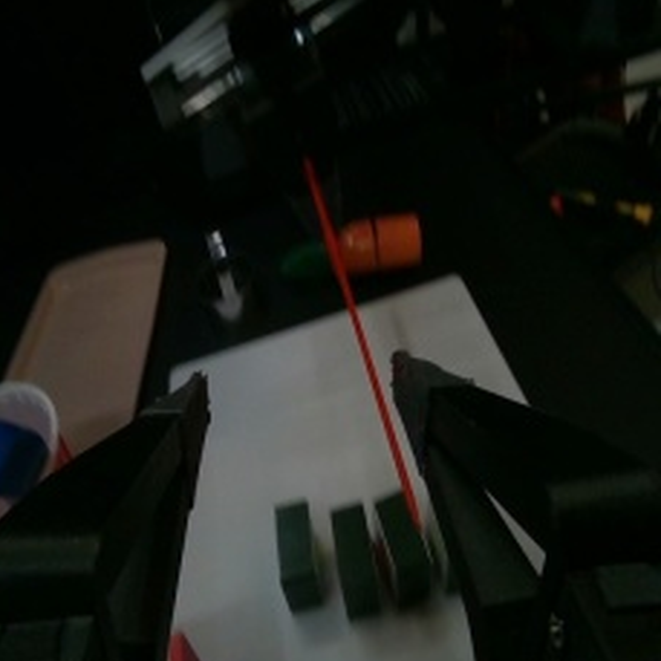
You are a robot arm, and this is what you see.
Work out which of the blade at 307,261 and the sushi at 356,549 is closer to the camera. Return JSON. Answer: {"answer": "sushi"}
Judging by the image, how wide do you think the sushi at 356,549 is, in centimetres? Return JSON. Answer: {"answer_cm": 1.8}
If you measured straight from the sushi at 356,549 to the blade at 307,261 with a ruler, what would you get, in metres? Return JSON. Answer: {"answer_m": 0.228}
